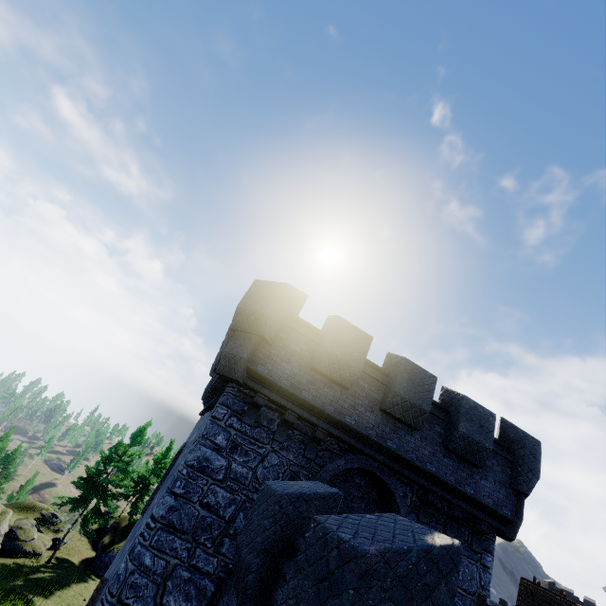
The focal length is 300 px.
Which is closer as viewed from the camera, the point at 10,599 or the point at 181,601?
the point at 181,601

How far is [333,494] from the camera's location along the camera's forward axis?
19.5 feet

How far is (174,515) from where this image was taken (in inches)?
280

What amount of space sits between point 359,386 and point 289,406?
2317 mm

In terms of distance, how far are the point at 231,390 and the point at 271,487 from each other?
10.0 ft

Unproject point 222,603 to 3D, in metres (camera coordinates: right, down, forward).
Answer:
(-1.73, 6.43, 6.48)

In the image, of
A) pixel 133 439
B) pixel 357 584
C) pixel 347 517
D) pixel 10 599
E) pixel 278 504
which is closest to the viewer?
pixel 357 584

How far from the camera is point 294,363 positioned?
8.91m

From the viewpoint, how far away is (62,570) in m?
25.0

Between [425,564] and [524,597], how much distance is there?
2893 centimetres

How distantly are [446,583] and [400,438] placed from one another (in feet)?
20.6

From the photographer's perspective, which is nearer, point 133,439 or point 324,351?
point 324,351

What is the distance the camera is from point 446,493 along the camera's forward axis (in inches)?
361

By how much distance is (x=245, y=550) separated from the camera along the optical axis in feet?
18.2

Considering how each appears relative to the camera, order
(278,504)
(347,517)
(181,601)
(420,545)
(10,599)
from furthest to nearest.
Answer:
1. (10,599)
2. (181,601)
3. (278,504)
4. (347,517)
5. (420,545)

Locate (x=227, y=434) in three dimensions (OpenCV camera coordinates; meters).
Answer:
(-2.01, 3.50, 8.09)

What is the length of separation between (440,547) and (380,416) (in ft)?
19.8

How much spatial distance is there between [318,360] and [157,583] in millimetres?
6151

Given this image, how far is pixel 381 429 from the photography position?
29.9 ft

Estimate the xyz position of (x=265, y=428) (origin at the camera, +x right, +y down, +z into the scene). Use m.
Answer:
(-1.04, 3.50, 8.46)

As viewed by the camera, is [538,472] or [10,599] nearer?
[538,472]

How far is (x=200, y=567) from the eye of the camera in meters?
6.94

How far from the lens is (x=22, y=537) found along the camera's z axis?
25469 mm
